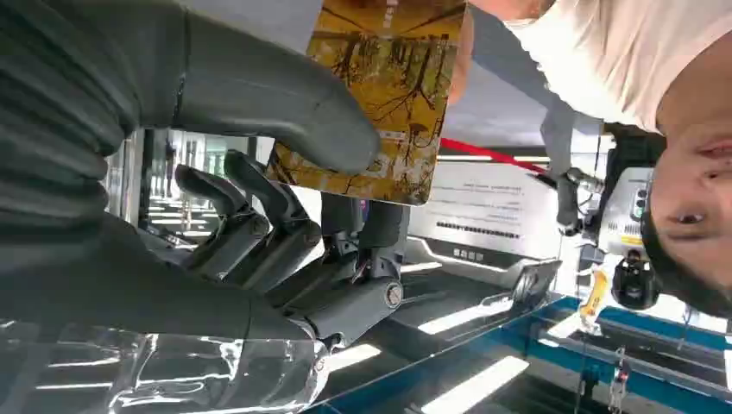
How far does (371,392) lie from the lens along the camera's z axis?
2.53 metres

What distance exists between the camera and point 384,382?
8.646 ft

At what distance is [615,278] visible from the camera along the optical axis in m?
1.68

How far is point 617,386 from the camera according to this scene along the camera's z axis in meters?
1.60

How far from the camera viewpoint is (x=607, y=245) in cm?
164.9

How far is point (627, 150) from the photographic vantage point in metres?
1.65

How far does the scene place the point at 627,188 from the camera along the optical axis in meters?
1.59
